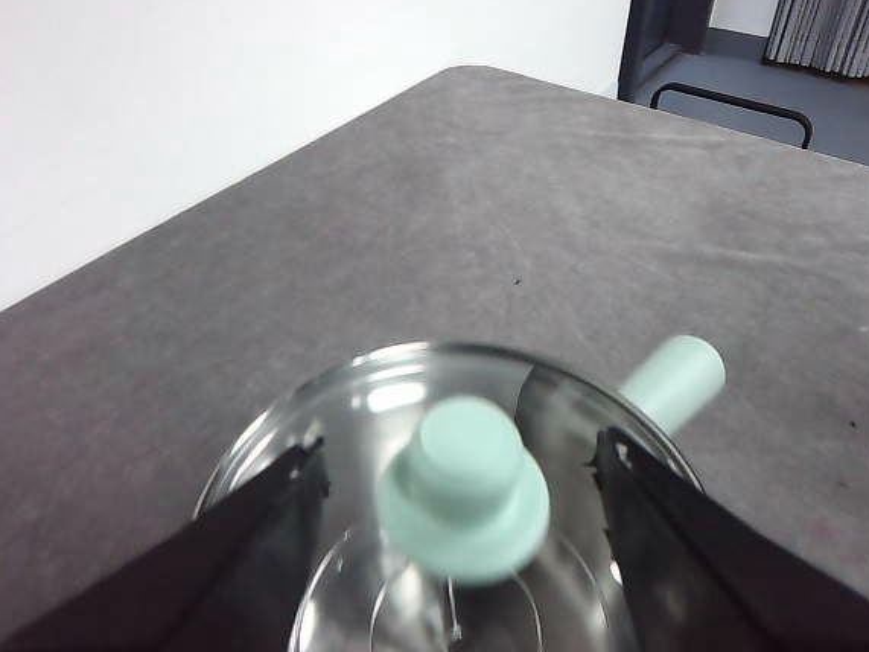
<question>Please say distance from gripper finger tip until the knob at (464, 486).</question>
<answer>60 millimeters</answer>
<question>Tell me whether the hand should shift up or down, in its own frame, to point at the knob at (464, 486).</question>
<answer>down</answer>
